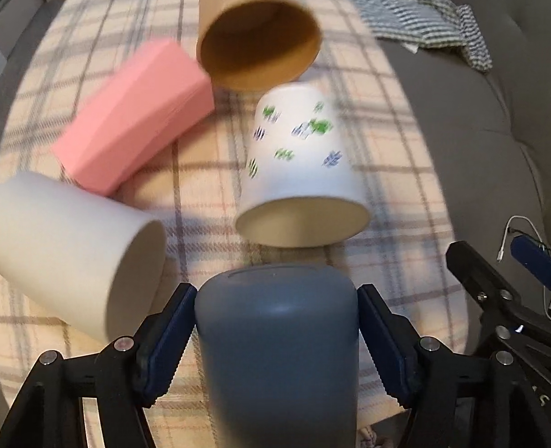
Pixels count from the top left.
Need the farther of the plaid-covered table seen at (382, 159) and point (68, 209) from the camera.
the plaid-covered table seen at (382, 159)
What's the depth of the grey-blue cup seen at (282, 365) in this frame?
about 0.083 metres
does point (433, 266) sit further than 0.3 metres away from the lens
Answer yes or no.
no
is point (279, 240) behind point (471, 122) depth-wise
Answer yes or no.
no
Depth of point (140, 65) from the viewer?
about 0.128 metres
Depth of point (490, 157) minus depth of point (192, 45)?
about 0.298 metres
